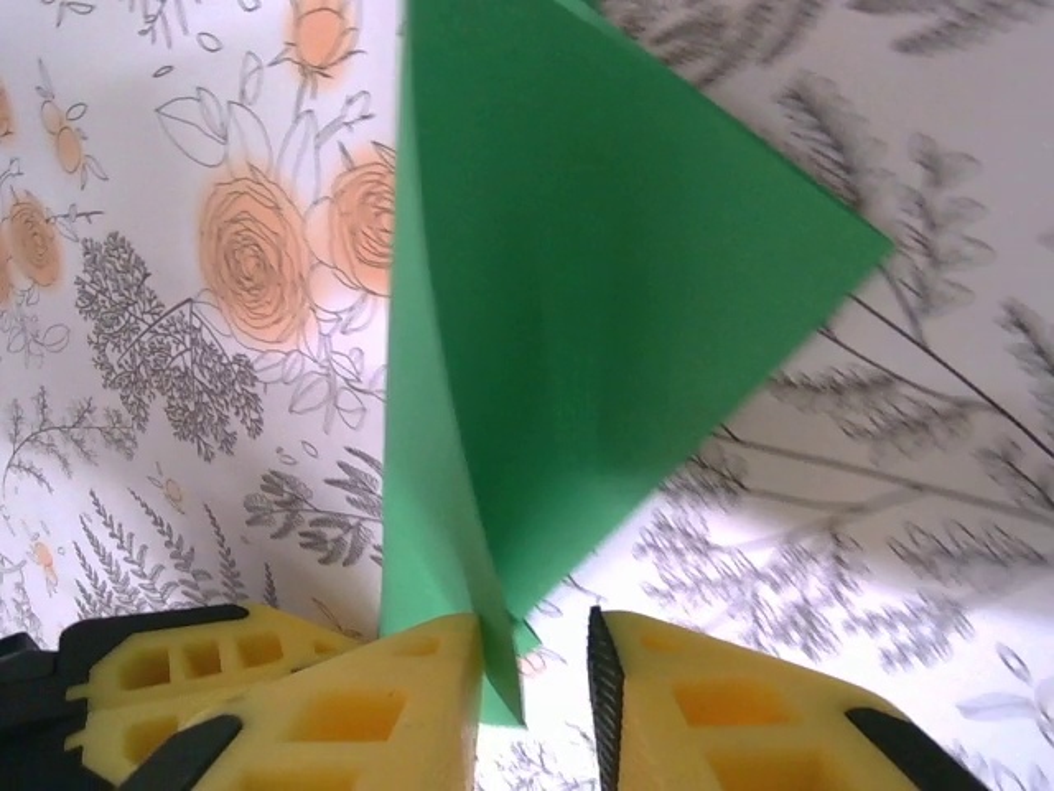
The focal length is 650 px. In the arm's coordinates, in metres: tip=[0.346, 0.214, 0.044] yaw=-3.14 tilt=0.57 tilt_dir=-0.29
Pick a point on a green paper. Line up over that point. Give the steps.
Green paper: at (613, 259)
Where the gripper would land: (628, 543)
Gap right in the image: about -0.002 m
Gap up in the image: about 0.052 m
Image right, in the arm's axes = (cos(yaw), sin(yaw)) = (cos(-3.14), sin(-3.14)) = (-1.000, -0.002)
Image up, in the arm's axes = (-sin(yaw), cos(yaw)) = (0.002, -1.000)
Move = gap right * image right + gap up * image up = -0.002 * (-1.000, -0.002) + 0.052 * (0.002, -1.000) = (0.002, -0.052) m
Target = tip + move = (0.346, 0.214) + (0.002, -0.052) = (0.348, 0.162) m
Length of the move = sqrt(0.002^2 + (-0.052)^2) = 0.052 m
Already lined up (within 0.02 m)? 0.052 >= 0.02, so no
